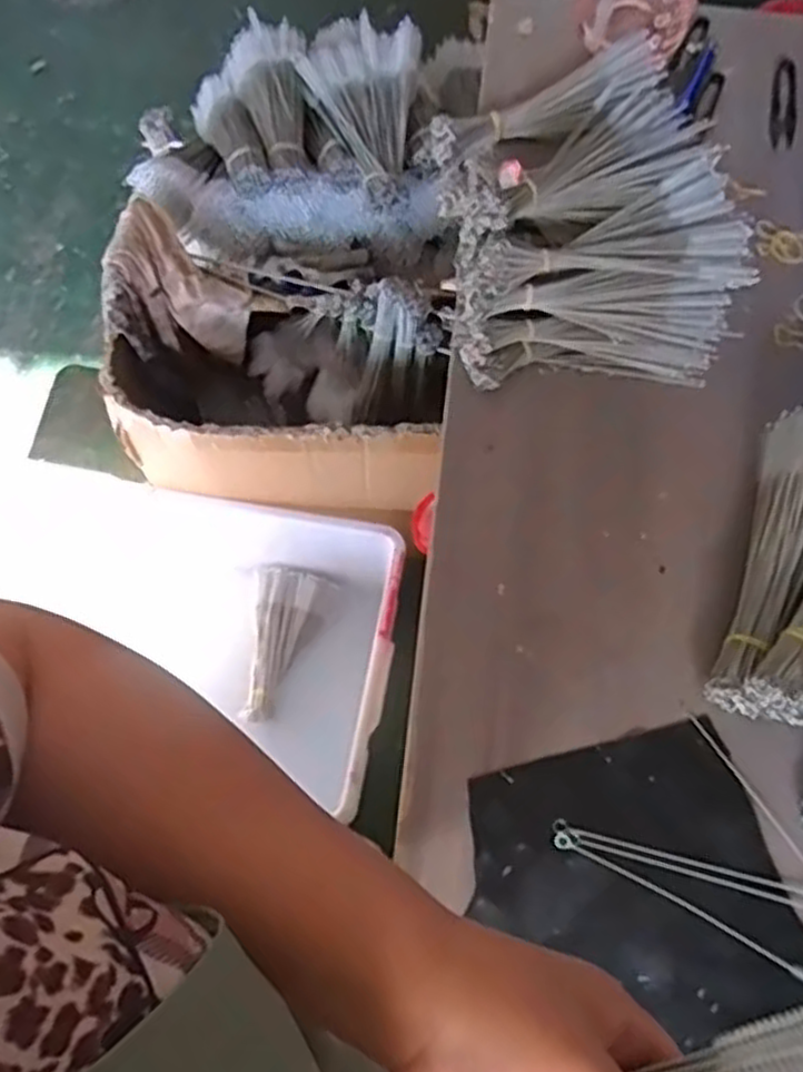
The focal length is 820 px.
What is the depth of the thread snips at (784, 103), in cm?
78.6
